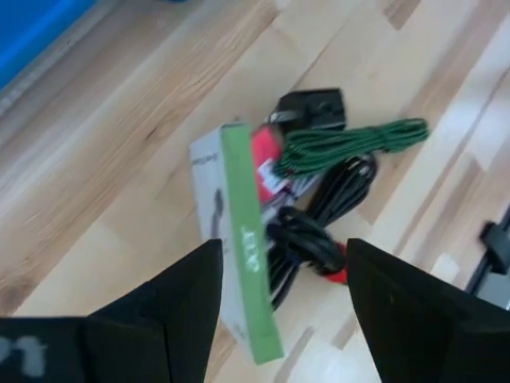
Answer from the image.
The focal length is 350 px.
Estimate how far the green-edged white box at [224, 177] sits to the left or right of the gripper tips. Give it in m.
0.025 left
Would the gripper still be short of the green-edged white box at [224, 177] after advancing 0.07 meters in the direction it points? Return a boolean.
False
